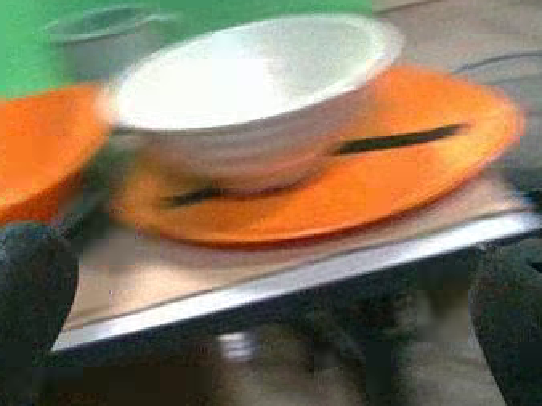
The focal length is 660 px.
**Report the depth value at the spot at (88, 257). Answer in m. No need to be exact. Tell me briefly.**
The z-distance from the camera to the spot at (88, 257) is 0.36 m.

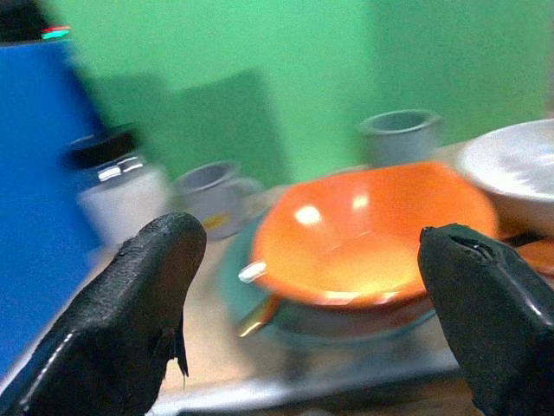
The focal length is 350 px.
**Report the depth value at the orange bowl at (372, 230). Answer in m. No need to be exact. Tell me briefly.**
The z-distance from the camera to the orange bowl at (372, 230) is 0.36 m.

